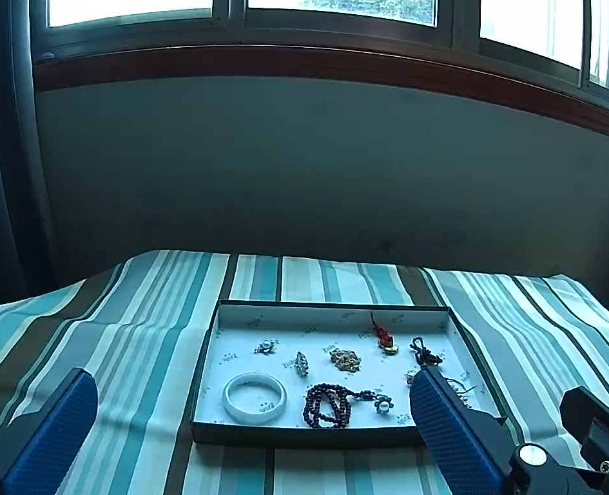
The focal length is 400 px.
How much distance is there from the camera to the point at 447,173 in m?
0.934

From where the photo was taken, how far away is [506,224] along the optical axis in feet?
3.286

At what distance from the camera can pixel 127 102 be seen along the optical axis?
2.658 feet

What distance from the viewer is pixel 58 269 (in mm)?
922

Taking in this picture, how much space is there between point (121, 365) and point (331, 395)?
0.253 metres

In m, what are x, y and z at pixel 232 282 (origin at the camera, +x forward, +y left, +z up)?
(0.656, 0.121, -0.058)

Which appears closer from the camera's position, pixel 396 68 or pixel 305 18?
pixel 396 68

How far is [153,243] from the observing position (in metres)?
0.971

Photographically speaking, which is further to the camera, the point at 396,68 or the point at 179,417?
the point at 396,68

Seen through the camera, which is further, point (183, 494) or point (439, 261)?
point (439, 261)

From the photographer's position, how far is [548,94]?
83.8cm

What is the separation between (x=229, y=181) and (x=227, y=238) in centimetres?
14.7

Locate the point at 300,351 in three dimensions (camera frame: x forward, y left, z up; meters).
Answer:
(0.490, 0.003, -0.131)

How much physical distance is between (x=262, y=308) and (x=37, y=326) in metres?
0.328

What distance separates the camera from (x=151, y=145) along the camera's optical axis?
0.862 m

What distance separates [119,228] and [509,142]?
103.3cm

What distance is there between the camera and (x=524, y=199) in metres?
0.972

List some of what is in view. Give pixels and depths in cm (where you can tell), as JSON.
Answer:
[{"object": "red-and-gold charm", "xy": [385, 338], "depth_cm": 51.2}, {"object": "shallow tray", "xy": [220, 328]}, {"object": "white bangle", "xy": [255, 397]}, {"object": "dark bead strand", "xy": [327, 406]}]
